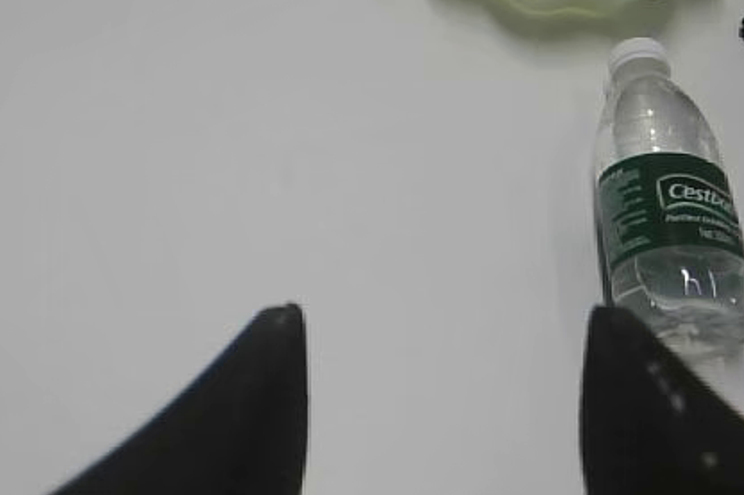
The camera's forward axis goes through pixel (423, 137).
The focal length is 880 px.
[request] Suppose the camera sits at the origin with axes x right, y down, z forward. Where, in inches, is the bottle?
[reply] (4.2, 2.1, 14.5)
